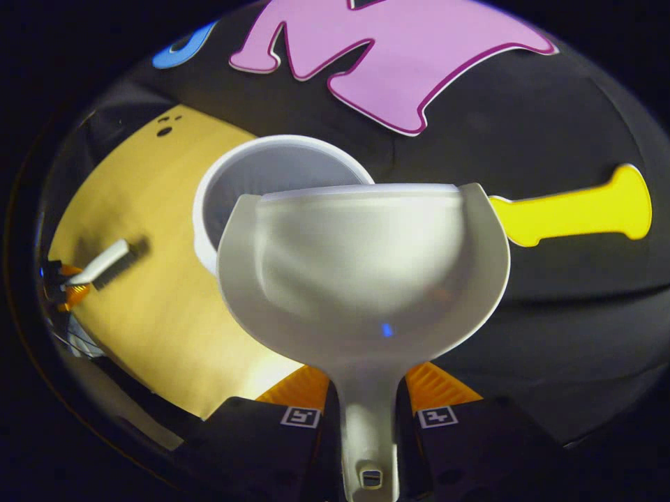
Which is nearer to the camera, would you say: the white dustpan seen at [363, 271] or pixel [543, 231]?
white dustpan seen at [363, 271]
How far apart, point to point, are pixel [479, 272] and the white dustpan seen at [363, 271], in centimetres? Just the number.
9.2
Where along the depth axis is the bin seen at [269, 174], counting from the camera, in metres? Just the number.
0.312
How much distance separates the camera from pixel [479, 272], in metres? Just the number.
0.141
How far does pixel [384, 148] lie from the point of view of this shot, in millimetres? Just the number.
326
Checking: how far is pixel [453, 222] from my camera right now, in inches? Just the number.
6.6
